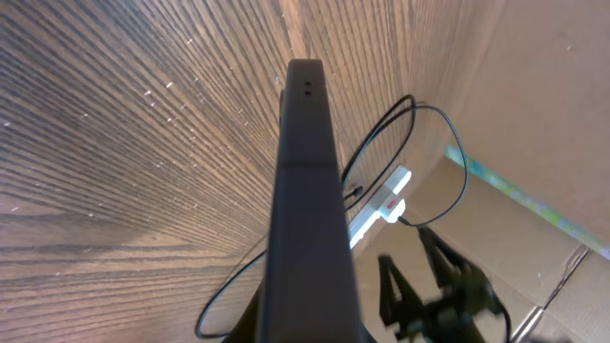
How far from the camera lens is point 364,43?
0.838 feet

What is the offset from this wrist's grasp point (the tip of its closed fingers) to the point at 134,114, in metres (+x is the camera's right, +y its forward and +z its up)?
(-0.080, 0.051, 0.061)

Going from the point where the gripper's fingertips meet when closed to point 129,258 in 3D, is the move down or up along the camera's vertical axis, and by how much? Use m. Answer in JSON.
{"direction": "down", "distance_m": 0.024}

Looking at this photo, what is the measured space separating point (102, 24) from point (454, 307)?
0.364 m

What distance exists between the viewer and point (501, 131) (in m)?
0.737

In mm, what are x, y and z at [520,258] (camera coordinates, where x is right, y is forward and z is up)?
(604, 862, -244)

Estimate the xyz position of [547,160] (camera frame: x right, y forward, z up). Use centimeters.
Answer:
(55.6, 70.5, 2.6)

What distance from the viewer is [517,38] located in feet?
1.716

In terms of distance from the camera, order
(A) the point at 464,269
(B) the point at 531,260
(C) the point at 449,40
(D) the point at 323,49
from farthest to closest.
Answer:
(B) the point at 531,260, (C) the point at 449,40, (A) the point at 464,269, (D) the point at 323,49

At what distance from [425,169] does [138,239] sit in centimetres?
82.0

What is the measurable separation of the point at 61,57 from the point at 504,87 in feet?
2.379

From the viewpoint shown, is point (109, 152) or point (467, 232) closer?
point (109, 152)

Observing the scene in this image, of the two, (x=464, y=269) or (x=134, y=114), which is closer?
(x=134, y=114)

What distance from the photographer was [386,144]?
0.466m

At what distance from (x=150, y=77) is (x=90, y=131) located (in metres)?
0.035

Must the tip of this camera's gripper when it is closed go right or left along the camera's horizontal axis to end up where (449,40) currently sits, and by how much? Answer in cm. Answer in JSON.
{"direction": "right", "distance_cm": 18.7}

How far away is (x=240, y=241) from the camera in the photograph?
1.005 feet

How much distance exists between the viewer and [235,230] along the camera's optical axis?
285 mm

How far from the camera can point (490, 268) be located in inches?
34.35

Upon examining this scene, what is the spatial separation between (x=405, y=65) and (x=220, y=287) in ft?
1.045

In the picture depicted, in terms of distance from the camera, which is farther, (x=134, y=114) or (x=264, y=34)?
(x=264, y=34)

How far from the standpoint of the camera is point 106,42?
119mm

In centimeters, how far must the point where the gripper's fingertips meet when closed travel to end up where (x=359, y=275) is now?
92.7

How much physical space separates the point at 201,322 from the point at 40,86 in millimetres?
307

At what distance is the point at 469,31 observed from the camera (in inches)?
17.28

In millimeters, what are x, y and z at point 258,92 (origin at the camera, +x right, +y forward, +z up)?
(-30, 199, 51)

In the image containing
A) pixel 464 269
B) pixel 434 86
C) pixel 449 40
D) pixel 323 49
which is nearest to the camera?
pixel 323 49
